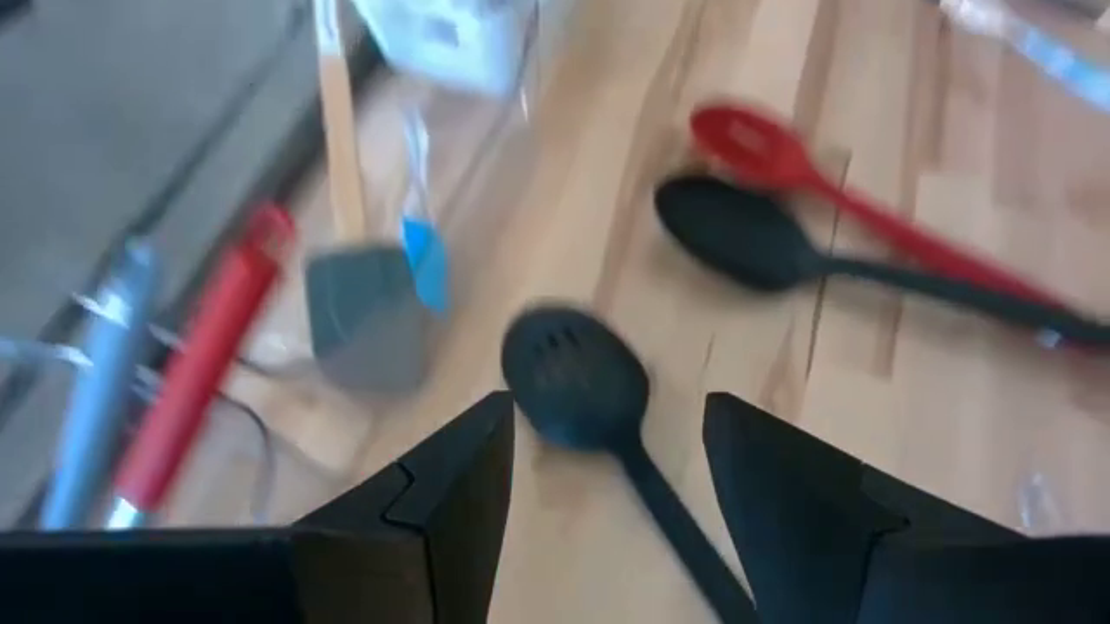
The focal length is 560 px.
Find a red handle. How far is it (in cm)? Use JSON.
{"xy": [248, 269], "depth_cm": 19.8}
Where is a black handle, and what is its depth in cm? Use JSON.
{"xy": [715, 579], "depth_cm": 26.8}
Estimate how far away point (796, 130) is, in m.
0.387
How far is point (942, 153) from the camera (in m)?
0.369
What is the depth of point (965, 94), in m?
0.388
